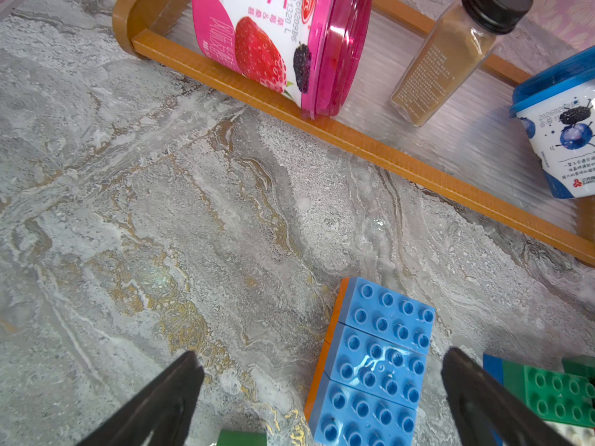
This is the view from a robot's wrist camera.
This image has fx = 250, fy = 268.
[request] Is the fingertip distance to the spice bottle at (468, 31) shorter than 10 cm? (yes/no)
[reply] No.
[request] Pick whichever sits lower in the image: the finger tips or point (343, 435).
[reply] Point (343, 435).
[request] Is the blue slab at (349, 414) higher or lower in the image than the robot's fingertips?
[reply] Lower.
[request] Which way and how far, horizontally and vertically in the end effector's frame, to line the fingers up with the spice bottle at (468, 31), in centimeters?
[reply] right 9.6, then up 11.7
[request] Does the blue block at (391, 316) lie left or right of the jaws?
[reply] right
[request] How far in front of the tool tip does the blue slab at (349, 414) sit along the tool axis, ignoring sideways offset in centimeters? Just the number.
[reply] 2.5
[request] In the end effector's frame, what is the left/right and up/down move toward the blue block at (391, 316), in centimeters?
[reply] right 4.8, then down 4.8
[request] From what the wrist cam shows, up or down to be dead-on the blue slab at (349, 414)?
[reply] down
